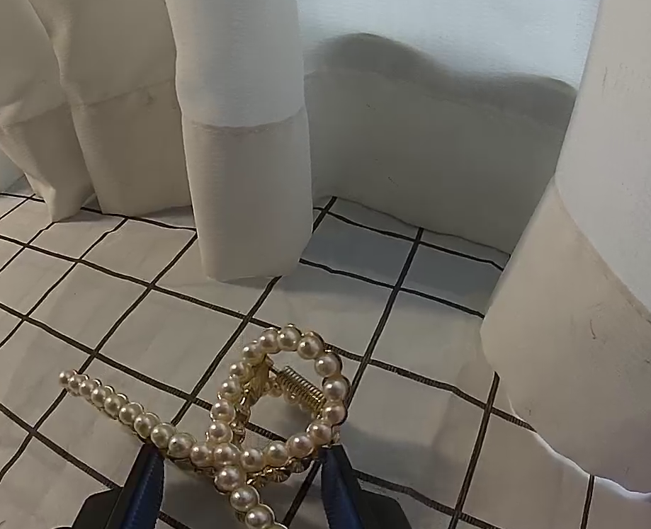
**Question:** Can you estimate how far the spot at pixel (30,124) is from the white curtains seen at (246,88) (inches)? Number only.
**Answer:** 5.1

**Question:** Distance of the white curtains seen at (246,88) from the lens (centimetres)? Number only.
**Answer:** 13.9

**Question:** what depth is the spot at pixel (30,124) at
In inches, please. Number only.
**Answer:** 7.1

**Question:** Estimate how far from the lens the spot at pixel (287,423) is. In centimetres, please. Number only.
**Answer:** 12.7

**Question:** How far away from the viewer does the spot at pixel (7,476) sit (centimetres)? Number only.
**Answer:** 9.8

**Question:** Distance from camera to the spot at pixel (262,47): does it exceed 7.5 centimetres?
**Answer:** Yes

